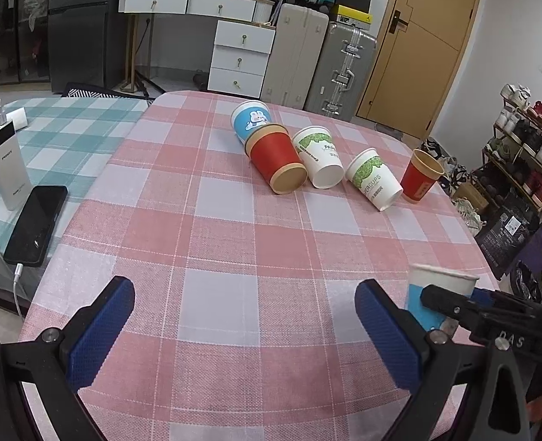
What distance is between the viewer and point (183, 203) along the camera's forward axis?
1.019 feet

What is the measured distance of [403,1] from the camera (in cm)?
141.9

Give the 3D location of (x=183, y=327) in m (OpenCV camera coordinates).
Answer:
(-0.074, 0.095, 0.209)

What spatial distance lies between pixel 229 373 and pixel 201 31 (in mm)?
2130

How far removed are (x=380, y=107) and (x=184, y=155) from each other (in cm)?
230.7

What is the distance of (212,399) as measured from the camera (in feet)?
0.565

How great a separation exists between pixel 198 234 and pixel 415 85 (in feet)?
8.406

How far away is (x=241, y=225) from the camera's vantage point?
31.3cm

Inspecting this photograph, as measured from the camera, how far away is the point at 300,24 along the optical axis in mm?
1240

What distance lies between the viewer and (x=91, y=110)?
0.573 meters

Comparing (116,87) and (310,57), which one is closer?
(310,57)

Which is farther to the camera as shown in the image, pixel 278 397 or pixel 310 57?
pixel 310 57

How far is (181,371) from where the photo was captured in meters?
0.181

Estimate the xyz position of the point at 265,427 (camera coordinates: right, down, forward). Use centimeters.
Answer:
(0.1, 16.7, 16.5)

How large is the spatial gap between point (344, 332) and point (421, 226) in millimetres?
276

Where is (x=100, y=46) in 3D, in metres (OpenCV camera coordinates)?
(-1.064, -1.102, 1.145)

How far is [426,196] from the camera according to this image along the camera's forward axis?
0.505 m

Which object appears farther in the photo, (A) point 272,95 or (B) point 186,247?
(A) point 272,95

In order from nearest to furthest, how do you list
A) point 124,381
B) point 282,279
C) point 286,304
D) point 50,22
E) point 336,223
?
point 124,381
point 286,304
point 282,279
point 336,223
point 50,22

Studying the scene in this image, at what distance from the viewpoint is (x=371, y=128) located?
208.4 centimetres

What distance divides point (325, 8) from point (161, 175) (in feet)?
5.255

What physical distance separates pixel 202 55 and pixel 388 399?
2210 millimetres

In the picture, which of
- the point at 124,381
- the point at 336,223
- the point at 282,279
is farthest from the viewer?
the point at 336,223
